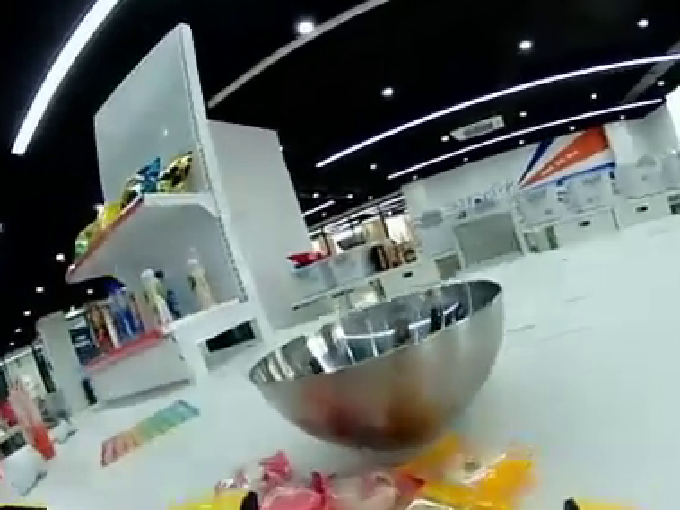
Locate a white display shelf with one point.

158,245

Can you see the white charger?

nope

